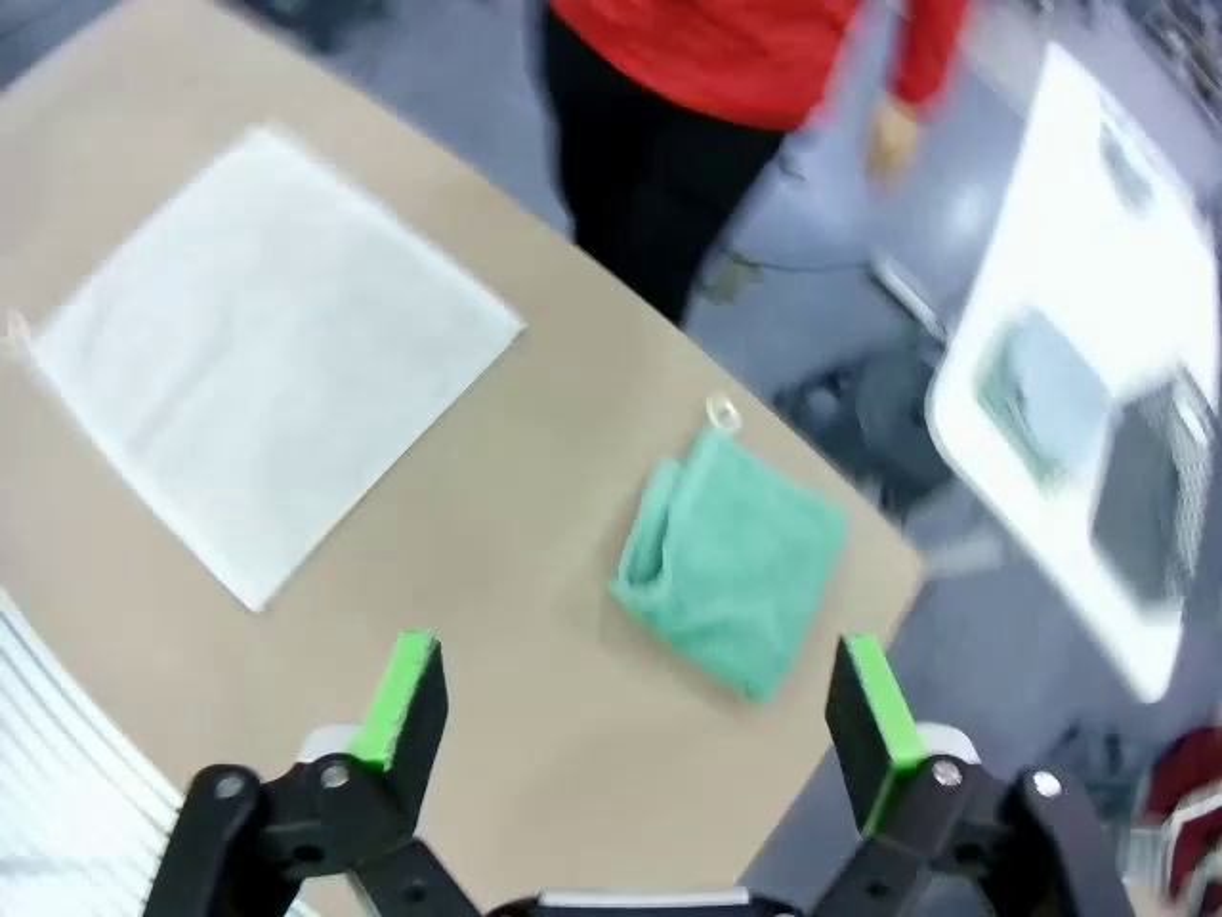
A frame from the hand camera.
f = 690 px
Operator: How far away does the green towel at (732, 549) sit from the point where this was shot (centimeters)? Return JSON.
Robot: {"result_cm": 58.8}
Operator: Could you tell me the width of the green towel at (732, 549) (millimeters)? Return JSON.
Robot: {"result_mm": 180}
